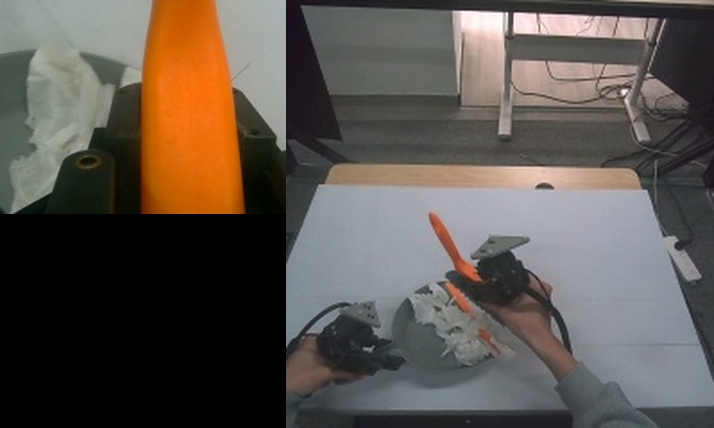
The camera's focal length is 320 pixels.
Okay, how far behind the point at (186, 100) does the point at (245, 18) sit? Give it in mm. approximately 171 millimetres
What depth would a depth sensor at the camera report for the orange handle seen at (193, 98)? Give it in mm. approximately 80 millimetres
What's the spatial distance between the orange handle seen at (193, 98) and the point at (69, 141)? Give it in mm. approximately 136 millimetres
